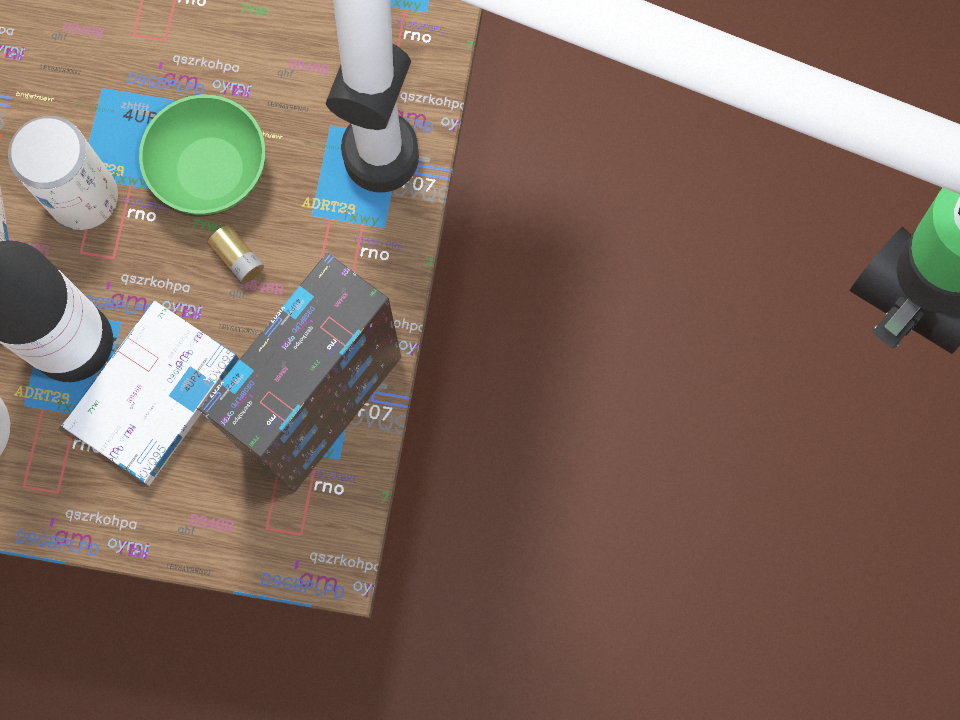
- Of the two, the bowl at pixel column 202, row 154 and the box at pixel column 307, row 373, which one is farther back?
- the bowl
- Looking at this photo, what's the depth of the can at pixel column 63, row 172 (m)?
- 1.19 meters
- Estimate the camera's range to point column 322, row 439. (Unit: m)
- 1.21 meters
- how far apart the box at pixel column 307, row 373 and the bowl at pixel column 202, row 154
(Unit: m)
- 0.35 meters
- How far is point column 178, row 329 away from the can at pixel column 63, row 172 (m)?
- 0.17 meters
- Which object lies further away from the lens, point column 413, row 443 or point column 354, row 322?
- point column 413, row 443
